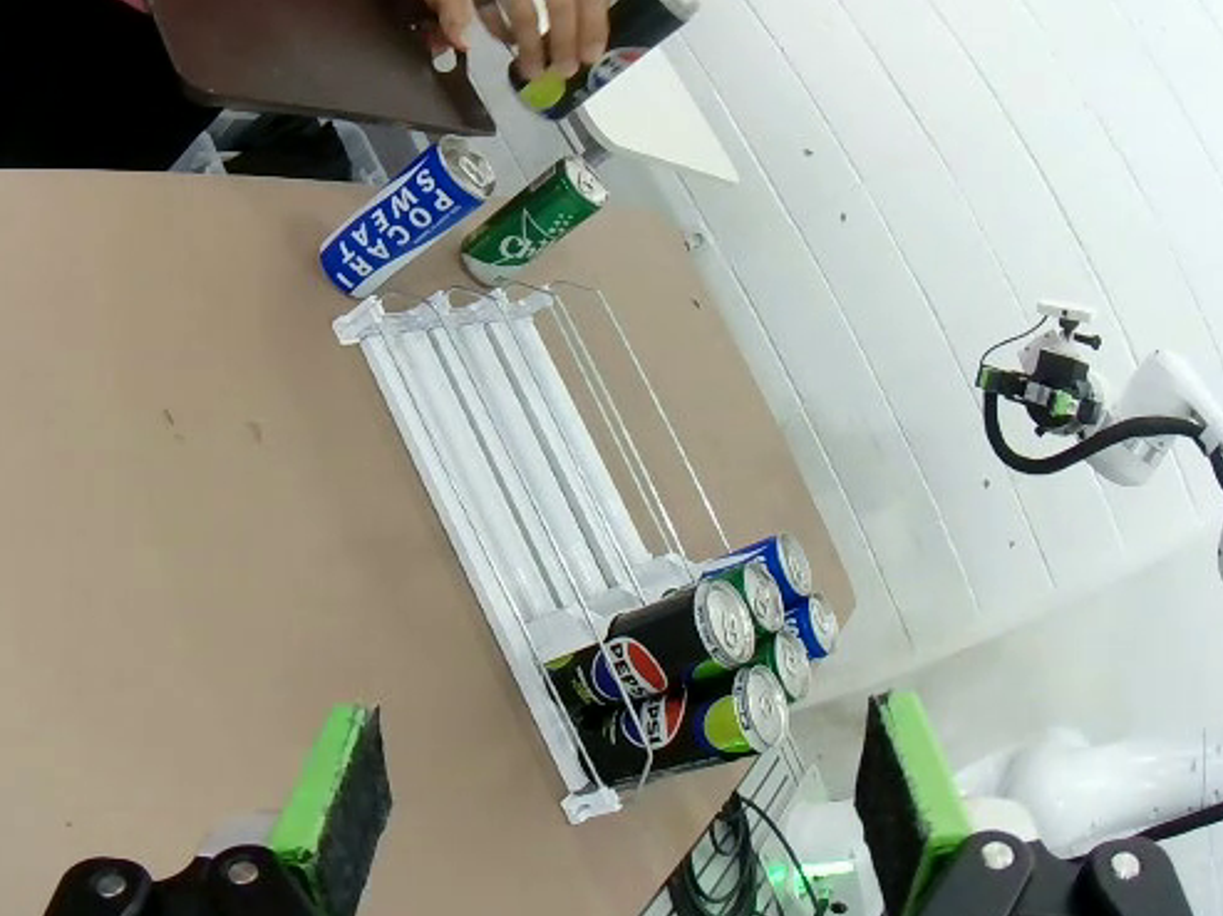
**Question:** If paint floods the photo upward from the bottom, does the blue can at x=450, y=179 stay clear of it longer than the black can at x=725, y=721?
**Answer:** yes

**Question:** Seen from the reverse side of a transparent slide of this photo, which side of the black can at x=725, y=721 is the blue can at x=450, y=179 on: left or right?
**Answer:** right

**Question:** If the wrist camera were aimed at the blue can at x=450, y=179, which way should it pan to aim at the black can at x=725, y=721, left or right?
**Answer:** right

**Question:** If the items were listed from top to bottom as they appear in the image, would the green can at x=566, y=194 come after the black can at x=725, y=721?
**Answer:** no

